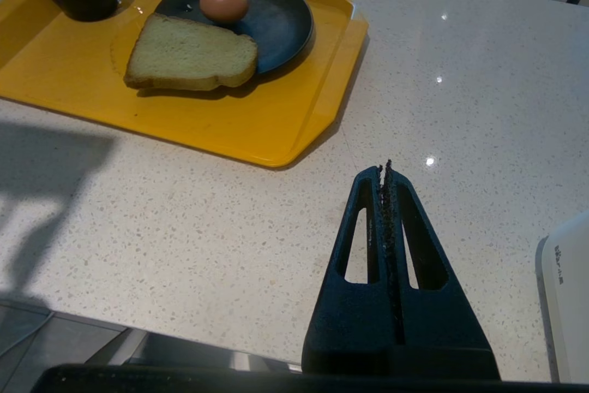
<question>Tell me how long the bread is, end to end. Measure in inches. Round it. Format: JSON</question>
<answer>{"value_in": 5}</answer>
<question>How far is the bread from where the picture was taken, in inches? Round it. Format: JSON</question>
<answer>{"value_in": 15}</answer>
